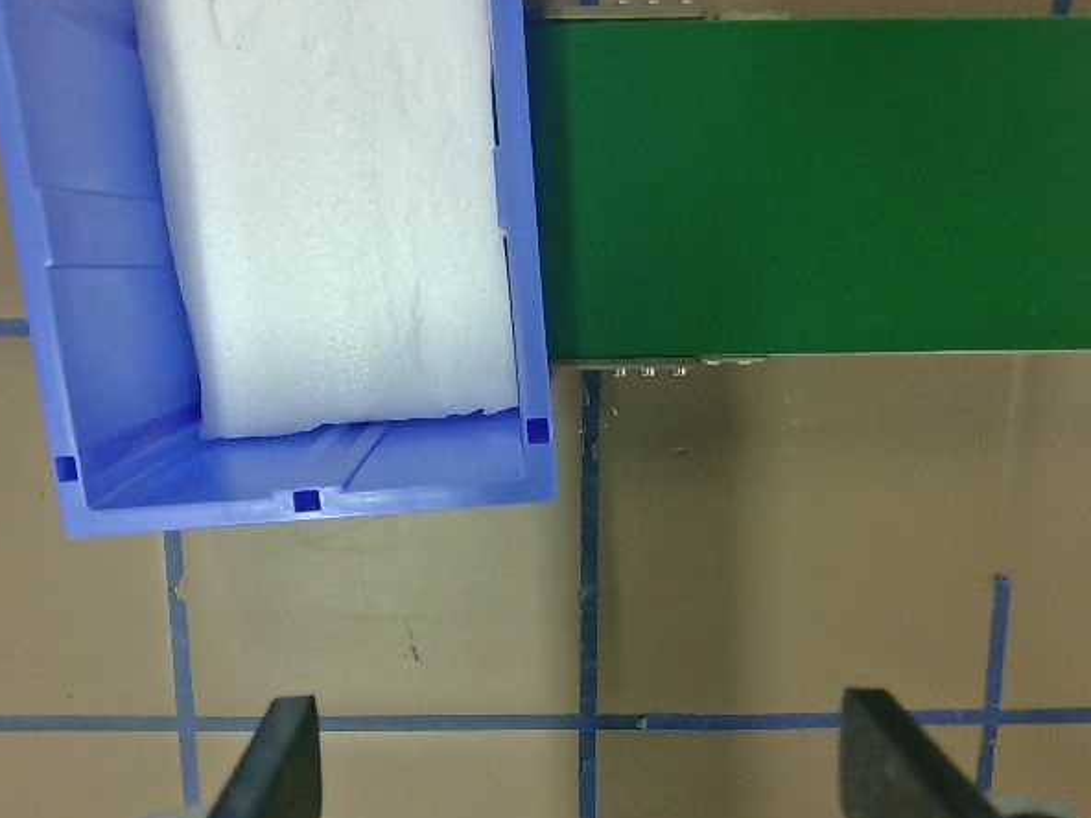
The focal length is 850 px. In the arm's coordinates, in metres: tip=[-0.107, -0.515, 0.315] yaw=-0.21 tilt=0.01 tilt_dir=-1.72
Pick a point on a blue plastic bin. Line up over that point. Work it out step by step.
Blue plastic bin: at (109, 338)
Where the gripper would land: (540, 494)
Error right in the image ≈ -0.182 m
Error up in the image ≈ 0.064 m
Image right, in the arm's axes = (cos(yaw), sin(yaw)) = (cos(-0.21), sin(-0.21)) = (0.978, -0.208)
Image up, in the arm's axes = (-sin(yaw), cos(yaw)) = (0.208, 0.978)
Move = error right × image right + error up × image up = -0.182 × (0.978, -0.208) + 0.064 × (0.208, 0.978) = (-0.165, 0.100) m
Target = tip + move = (-0.107, -0.515) + (-0.165, 0.100) = (-0.272, -0.415) m
Length of the move = √((-0.165)² + 0.100²) = 0.193 m
Already lined up (within 0.02 m)? 0.193 ≥ 0.02, so no
